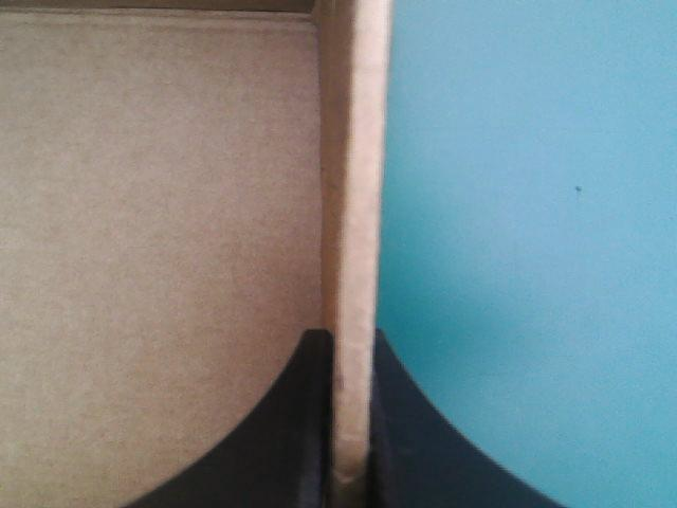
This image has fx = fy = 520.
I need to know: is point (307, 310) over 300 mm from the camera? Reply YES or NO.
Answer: NO
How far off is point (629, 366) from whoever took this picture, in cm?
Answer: 17.1 cm
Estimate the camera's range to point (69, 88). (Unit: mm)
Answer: 175 mm
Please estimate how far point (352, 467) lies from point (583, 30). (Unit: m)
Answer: 0.152 m
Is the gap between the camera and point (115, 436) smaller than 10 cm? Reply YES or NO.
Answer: NO
